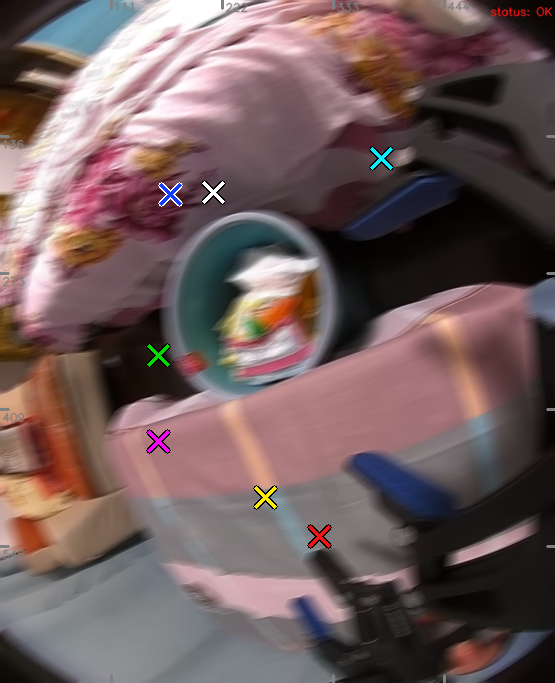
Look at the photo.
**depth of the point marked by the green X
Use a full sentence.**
The range from the camera to the point marked by the green X is 1057 mm.

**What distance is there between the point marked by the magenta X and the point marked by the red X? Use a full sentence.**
distance from the point marked by the magenta X to the point marked by the red X is roughly 236 mm

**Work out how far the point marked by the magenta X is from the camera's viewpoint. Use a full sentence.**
In camera coordinates, the point marked by the magenta X has a depth of 313 mm.

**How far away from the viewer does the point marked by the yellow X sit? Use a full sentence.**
The point marked by the yellow X appears at a camera distance of 247 mm.

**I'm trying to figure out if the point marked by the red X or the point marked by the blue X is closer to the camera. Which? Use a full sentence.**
For the point marked by the red X versus the point marked by the blue X, closer to the camera is the point marked by the red X.

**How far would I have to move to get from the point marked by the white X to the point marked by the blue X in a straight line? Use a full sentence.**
The distance of the point marked by the white X from the point marked by the blue X is about 59 mm.

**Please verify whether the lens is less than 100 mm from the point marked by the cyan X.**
No.

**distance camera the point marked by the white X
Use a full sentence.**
Looking through the camera, the point marked by the white X is about 305 mm away.

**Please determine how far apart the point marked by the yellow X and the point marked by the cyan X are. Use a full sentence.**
The segment joining the point marked by the yellow X and the point marked by the cyan X has a length of 430 mm.

